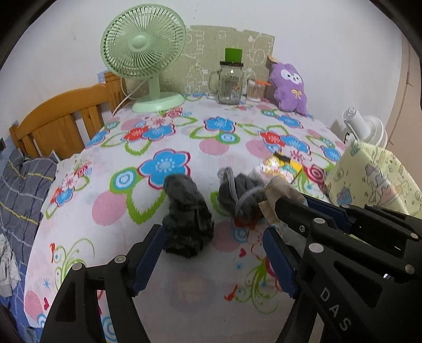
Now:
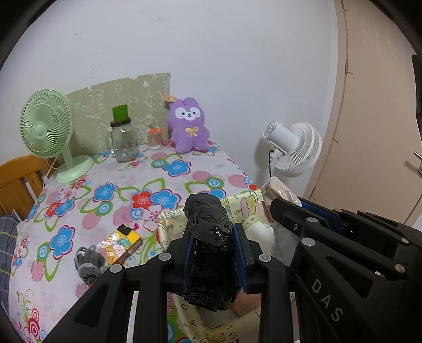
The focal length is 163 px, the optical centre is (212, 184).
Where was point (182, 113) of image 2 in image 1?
[288, 75]
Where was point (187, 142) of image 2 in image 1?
[293, 102]
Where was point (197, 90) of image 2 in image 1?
[295, 60]
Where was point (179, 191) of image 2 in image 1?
[305, 140]
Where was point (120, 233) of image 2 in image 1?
[279, 160]
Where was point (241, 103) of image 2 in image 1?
[328, 83]
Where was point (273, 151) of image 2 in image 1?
[348, 134]
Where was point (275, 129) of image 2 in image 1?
[354, 115]
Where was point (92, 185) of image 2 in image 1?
[196, 116]
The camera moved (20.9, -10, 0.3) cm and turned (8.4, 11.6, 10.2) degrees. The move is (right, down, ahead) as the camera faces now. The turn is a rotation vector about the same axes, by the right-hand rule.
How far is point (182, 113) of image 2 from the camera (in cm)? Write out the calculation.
Match in image 1: (288, 75)
Lens distortion: too large to triangulate
Estimated depth ≈ 52.5 cm
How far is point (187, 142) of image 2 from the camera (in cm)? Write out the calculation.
Match in image 1: (293, 102)
Lens distortion: too large to triangulate
Estimated depth ≈ 52.9 cm
